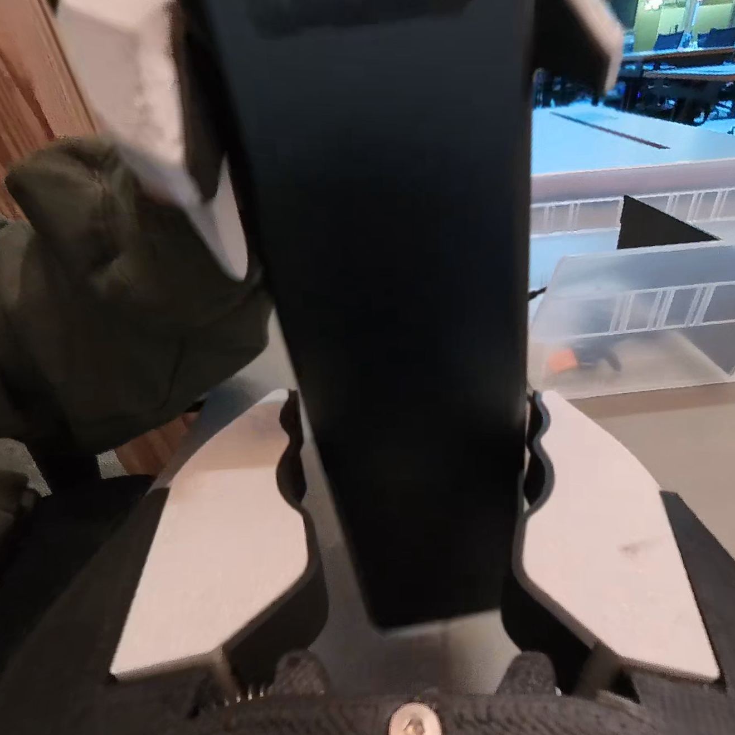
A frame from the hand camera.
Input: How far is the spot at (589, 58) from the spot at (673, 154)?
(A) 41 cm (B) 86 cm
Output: (B)
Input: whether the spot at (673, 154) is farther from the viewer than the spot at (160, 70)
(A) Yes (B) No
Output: (A)
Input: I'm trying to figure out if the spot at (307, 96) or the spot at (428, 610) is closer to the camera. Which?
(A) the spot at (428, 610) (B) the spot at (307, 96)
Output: (B)
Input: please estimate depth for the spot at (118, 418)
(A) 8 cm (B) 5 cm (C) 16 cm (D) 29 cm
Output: (D)
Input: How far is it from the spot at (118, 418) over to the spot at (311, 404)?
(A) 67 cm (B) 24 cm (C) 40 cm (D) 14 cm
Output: (B)
